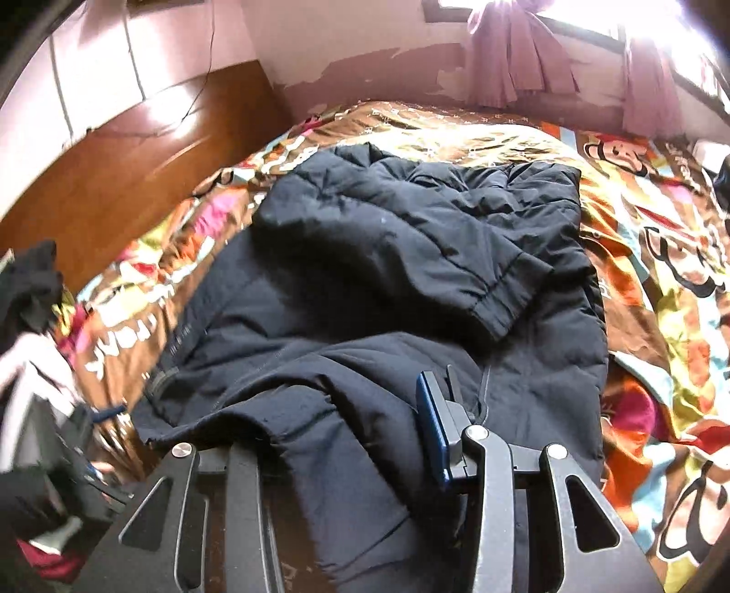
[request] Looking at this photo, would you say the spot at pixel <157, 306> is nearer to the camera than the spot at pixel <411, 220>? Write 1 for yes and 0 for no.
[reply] 0
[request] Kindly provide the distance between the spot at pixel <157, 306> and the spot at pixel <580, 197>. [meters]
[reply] 0.778
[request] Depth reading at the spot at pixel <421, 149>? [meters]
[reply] 0.541
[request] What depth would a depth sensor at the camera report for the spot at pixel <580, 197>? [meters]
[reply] 0.316
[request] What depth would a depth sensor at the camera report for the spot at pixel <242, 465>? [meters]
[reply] 0.058
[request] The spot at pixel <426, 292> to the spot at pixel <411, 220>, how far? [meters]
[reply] 0.094
